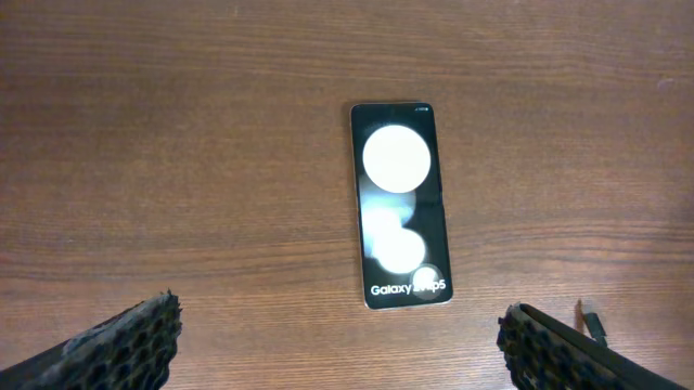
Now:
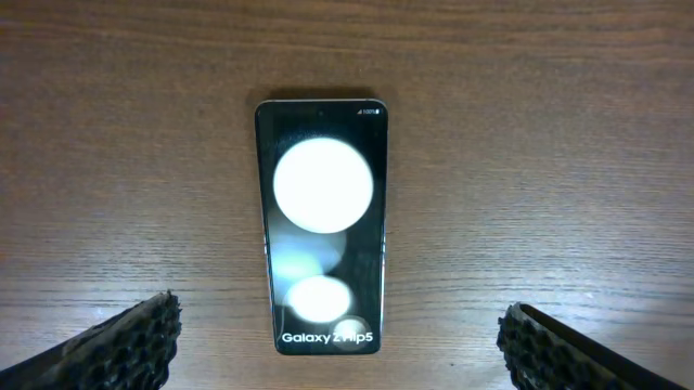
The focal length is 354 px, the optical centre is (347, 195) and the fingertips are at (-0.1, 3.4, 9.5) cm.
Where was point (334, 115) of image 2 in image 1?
[401, 111]
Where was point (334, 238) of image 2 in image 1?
[406, 195]
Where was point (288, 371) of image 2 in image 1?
[374, 334]
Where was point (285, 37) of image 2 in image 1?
[366, 73]
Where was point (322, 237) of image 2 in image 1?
[398, 196]
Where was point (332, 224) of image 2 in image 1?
[404, 185]
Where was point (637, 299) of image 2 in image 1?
[636, 241]
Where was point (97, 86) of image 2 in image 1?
[243, 102]
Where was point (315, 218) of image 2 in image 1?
[392, 180]
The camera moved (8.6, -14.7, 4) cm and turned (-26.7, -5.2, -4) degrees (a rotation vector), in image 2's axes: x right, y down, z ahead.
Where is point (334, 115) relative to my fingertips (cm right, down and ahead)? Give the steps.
In image 1: (401, 111)
Lens distortion: small
Corrected for the turn = (401, 111) rotated by (26.7, 5.2, 4) degrees = (469, -100)
Parallax in y = -100 - 115 = -215 px
Pixels from centre = -100 - 195 = -295 px
Depth = (focal length * move down - pixels from centre * move ahead) / parallax = (354 * (-14.7) - (-295) * 4) / (-215) = (-5203.8 - (-1180)) / (-215) = -4023.8 / (-215) = 18.7 cm
Right of the camera = (x - centre x) * depth / focal length = (334 - 347) * 18.7 / 354 = -0.7 cm
Down from the camera = (y - centre y) * depth / focal length = (115 - 195) * 18.7 / 354 = -4.2 cm
From the fingertips = (right, down, depth) - fingertips = (-0.7, -4.2, 18.7) - (-0.1, 3.4, 9.5) = (-0.6, -7.6, 9.2) cm
Between the fingers? no
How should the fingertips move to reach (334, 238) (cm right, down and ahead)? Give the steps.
In image 1: (406, 195)
Lens distortion: small
Corrected for the turn = (406, 195) rotated by (26.7, 5.2, 4) degrees = (455, 21)
Parallax in y = 21 - 238 = -217 px
Pixels from centre = 21 - 195 = -174 px
Depth = (focal length * move down - pixels from centre * move ahead) / parallax = (354 * (-14.7) - (-174) * 4) / (-217) = (-5203.8 - (-696)) / (-217) = -4507.8 / (-217) = 20.8 cm
Right of the camera = (x - centre x) * depth / focal length = (334 - 347) * 20.8 / 354 = -0.8 cm
Down from the camera = (y - centre y) * depth / focal length = (238 - 195) * 20.8 / 354 = 2.5 cm
From the fingertips = (right, down, depth) - fingertips = (-0.8, 2.5, 20.8) - (-0.1, 3.4, 9.5) = (-0.7, -0.9, 11.3) cm
Between the fingers? no
